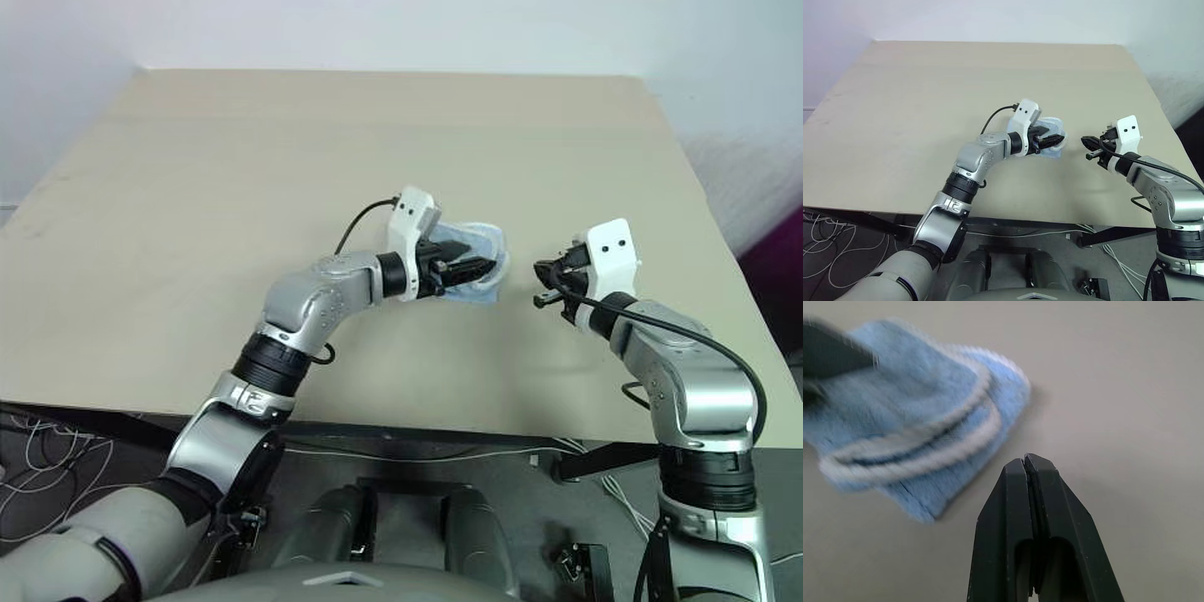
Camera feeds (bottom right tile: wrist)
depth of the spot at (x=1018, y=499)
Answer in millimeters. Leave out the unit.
67
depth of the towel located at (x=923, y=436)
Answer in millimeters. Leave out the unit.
131
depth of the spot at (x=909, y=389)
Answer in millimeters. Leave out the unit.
157
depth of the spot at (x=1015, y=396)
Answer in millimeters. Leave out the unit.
151
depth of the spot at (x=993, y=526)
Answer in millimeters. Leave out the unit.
63
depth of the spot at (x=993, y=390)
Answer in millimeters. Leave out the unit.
154
